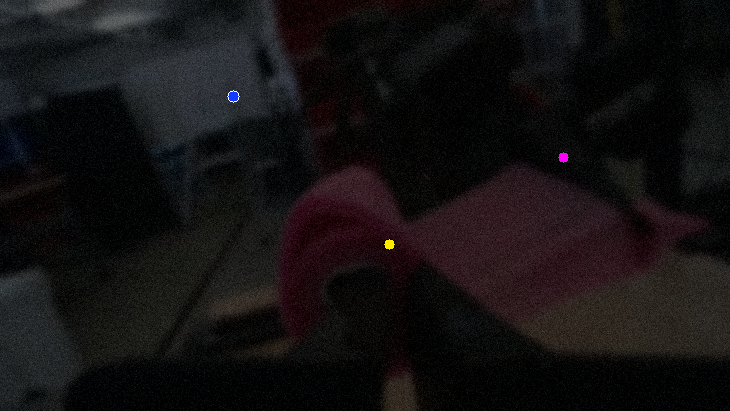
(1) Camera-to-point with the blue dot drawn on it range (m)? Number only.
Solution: 4.47
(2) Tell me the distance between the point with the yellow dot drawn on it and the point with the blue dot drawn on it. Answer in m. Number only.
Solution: 4.80
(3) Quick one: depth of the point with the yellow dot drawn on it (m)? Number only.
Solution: 0.10
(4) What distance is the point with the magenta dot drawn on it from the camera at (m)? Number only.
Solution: 0.18
